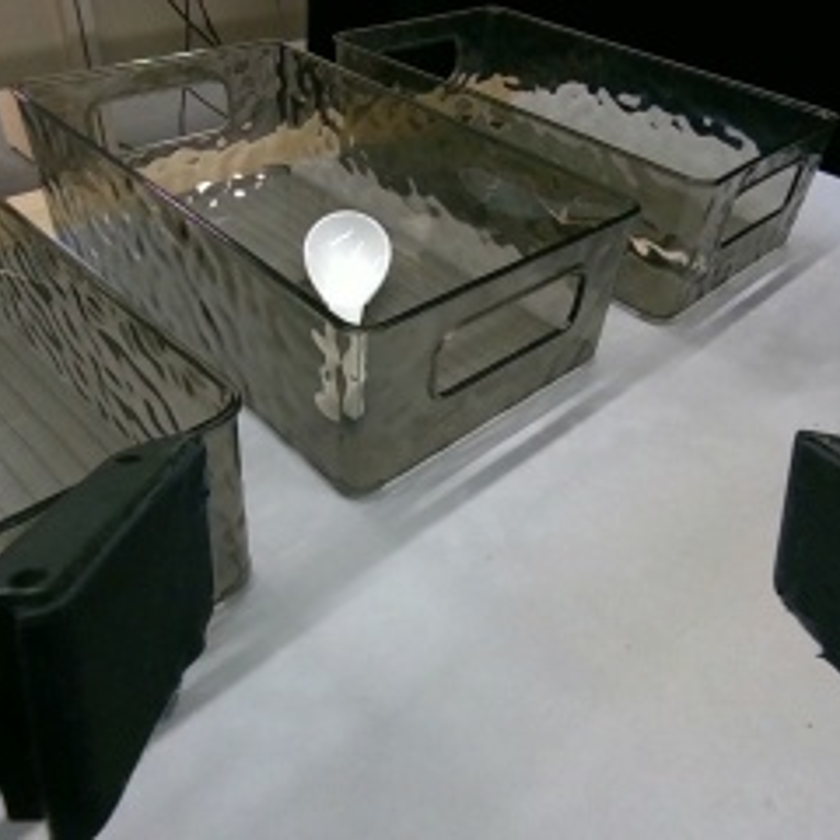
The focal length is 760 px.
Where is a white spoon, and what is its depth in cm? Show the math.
Position in the image: (348, 243)
Opposite edges: (304, 237), (380, 281)
Size in the image = sqrt((380 - 304)^2 + (281 - 237)^2) = 88 px
Real size ≈ 4.5 cm
Distance = focal length * real size / size in the image = 760 * 4.5 / 88 = 38.9 cm
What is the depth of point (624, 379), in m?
0.346
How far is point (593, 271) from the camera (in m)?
0.304
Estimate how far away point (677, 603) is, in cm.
25.4
